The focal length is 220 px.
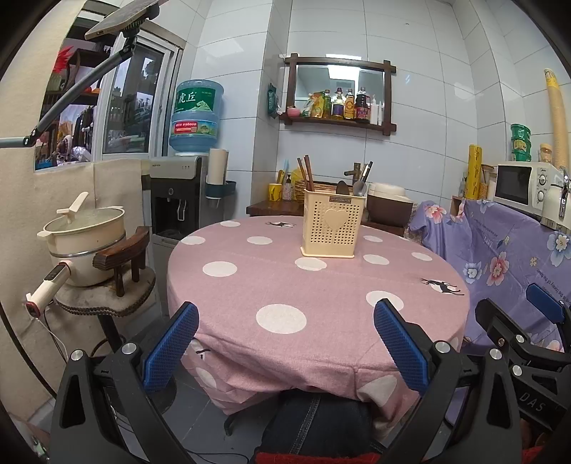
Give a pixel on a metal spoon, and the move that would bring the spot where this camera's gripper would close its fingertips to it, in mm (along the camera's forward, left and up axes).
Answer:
(360,186), offset (385, -188, 168)

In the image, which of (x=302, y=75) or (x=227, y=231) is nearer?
(x=227, y=231)

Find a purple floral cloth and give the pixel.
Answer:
[507,257]

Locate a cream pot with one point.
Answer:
[86,236]

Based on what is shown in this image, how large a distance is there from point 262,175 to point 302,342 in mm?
1117

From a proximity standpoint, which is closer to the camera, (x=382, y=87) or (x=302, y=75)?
(x=382, y=87)

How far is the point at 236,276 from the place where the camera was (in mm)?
396

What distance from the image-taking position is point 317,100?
46.70 inches

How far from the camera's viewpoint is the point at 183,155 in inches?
35.12

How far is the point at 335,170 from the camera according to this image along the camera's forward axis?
1369mm

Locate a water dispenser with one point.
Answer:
(186, 193)

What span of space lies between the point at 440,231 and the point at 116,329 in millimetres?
1404

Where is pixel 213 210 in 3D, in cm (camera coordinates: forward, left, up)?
(109.5, 37.6, 15.0)

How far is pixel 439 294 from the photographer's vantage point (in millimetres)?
361

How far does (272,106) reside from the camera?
1.08 m

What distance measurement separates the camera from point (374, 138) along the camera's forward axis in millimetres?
1241

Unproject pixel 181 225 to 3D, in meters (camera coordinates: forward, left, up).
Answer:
(0.997, 0.517, 0.070)

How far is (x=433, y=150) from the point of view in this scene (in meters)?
1.15

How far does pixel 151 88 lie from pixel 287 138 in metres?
0.96

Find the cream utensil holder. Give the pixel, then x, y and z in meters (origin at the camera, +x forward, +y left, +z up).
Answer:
(332, 228), at (0.500, -0.108, 0.024)

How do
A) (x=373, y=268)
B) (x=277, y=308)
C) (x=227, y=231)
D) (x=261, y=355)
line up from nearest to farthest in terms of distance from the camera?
(x=261, y=355)
(x=277, y=308)
(x=373, y=268)
(x=227, y=231)

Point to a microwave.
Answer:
(525, 186)

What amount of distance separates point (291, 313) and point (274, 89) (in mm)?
1262
